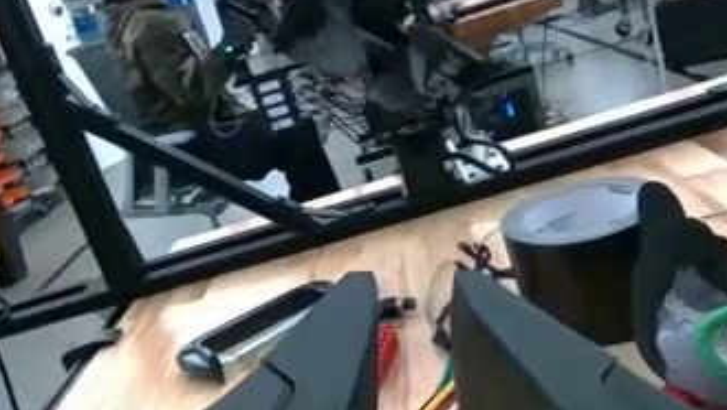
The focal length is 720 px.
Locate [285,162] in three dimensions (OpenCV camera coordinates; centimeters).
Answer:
(-29.8, -16.4, 269.6)

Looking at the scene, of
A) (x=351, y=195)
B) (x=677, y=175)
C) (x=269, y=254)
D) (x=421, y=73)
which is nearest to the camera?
(x=421, y=73)

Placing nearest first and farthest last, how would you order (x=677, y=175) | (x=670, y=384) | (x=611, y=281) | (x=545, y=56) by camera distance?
(x=670, y=384), (x=611, y=281), (x=677, y=175), (x=545, y=56)

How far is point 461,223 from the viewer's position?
0.720 metres

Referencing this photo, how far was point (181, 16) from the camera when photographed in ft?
8.918

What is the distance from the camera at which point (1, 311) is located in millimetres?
852

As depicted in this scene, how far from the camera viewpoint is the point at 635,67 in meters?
4.216

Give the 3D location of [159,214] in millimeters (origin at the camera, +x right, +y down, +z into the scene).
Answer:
(-808, 38, 2806)

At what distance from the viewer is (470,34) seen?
87.47 inches

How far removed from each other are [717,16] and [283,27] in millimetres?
4100

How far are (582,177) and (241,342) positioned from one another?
38.0 cm

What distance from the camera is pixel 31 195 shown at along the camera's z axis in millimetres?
5189

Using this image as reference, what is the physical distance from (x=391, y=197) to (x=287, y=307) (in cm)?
23.5

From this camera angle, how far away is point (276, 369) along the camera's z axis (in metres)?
0.072

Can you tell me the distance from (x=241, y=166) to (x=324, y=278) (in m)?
2.089

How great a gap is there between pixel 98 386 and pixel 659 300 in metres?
0.477

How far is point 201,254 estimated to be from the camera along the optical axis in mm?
843

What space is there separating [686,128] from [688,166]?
9.0cm

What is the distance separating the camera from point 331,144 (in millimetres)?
2756

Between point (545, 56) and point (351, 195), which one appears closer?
point (351, 195)

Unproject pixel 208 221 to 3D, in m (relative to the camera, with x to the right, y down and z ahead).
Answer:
(-0.643, 0.067, 2.935)

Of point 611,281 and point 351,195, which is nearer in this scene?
point 611,281

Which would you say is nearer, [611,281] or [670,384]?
[670,384]
